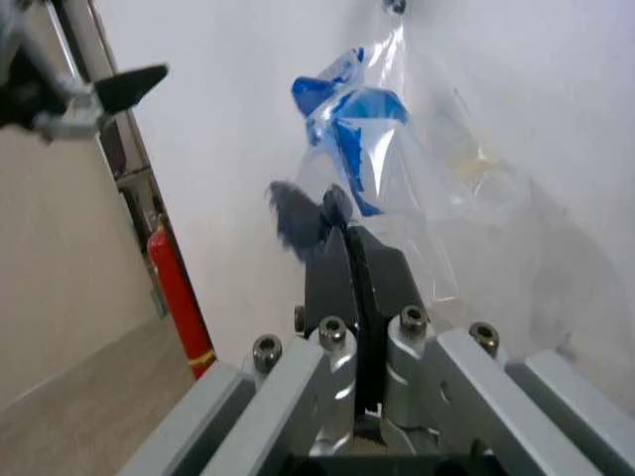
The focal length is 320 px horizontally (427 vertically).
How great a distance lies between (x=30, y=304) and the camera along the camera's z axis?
168.9cm

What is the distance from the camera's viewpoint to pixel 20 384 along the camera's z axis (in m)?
1.67

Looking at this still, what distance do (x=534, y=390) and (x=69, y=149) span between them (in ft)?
7.45

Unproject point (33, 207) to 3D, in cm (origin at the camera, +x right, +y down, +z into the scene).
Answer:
(-148.5, -12.8, 167.9)

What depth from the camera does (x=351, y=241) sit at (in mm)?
129

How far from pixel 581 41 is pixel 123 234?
2.25 m

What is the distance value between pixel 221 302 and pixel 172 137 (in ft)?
1.19

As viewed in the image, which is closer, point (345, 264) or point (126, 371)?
point (345, 264)

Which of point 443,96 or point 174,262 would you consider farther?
point 174,262

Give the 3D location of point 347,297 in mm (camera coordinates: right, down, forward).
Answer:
(10, 13, 100)

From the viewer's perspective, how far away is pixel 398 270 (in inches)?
4.40

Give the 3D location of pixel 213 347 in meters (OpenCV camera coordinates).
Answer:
(-0.329, 0.264, 1.051)

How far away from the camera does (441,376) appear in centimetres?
7.6

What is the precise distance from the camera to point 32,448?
119.0cm

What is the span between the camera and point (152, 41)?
737mm

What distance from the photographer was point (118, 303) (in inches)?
77.69

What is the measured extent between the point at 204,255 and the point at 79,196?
1416 millimetres

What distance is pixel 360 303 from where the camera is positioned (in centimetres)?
10.4

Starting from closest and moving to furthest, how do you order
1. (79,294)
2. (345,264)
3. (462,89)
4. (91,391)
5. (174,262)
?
(345,264) < (462,89) < (174,262) < (91,391) < (79,294)

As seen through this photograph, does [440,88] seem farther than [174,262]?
No

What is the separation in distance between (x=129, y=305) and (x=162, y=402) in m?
1.07

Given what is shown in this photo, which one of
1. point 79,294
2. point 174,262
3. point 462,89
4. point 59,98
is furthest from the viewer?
point 79,294
